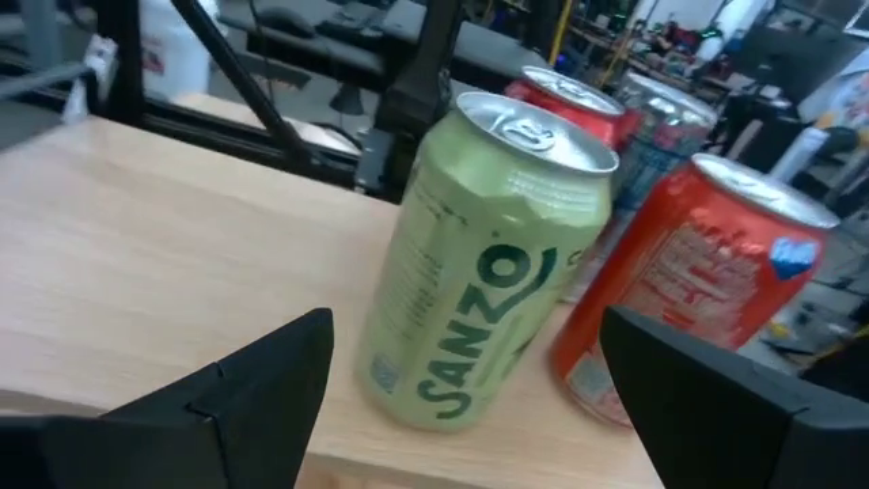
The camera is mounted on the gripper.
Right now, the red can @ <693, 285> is 10.9 cm from the gripper tips.
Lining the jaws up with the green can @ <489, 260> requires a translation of 0.7 cm to the right and 0.4 cm up.
